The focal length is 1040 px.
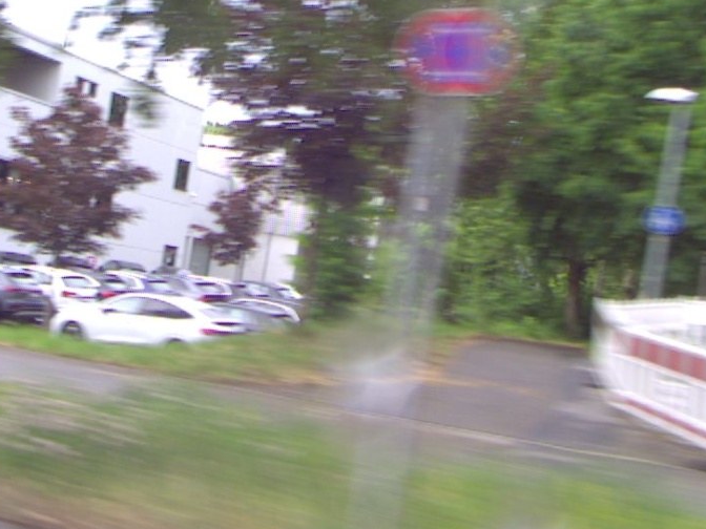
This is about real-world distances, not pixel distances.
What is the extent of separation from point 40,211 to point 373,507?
68.5 feet

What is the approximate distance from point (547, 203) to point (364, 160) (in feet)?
24.1

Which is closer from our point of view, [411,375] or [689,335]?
[411,375]

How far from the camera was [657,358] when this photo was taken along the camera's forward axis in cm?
1195

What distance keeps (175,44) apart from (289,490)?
2.76 m

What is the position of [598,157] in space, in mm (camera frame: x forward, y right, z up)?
(22441, 4908, 2092)

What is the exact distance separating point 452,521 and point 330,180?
9.82 metres

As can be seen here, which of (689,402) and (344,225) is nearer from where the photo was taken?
(689,402)

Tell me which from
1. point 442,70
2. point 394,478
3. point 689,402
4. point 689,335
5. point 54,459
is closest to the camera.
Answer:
point 442,70

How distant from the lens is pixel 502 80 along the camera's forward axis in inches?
208

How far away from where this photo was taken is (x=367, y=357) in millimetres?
14621

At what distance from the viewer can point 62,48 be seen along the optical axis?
10461 millimetres

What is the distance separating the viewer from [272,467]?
6.37m

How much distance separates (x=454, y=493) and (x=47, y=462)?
2702mm

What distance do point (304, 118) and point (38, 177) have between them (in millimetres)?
11069

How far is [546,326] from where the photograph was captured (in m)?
36.1

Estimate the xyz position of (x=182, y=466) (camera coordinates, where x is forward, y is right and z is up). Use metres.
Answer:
(6.42, -1.08, -1.22)

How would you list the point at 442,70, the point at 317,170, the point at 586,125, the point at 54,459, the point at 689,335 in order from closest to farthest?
1. the point at 442,70
2. the point at 54,459
3. the point at 317,170
4. the point at 689,335
5. the point at 586,125

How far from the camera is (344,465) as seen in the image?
21.5 ft

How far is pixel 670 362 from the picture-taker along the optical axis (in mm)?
11697

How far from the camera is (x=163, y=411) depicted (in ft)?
22.5

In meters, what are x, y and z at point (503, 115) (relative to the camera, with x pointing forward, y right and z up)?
(22.52, 3.04, 2.97)

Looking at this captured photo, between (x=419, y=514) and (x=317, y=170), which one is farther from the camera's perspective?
(x=317, y=170)
